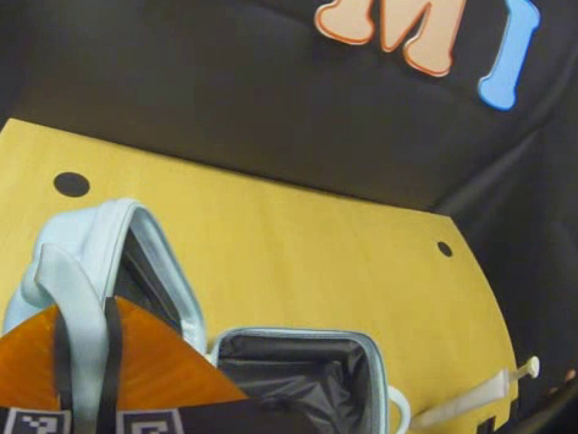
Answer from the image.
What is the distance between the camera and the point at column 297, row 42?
0.528 metres
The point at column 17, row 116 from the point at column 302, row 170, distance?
0.526 metres
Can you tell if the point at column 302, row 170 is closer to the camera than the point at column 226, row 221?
No
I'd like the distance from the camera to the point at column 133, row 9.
0.411 metres
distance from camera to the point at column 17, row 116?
0.489 metres
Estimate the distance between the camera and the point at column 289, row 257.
0.618 metres
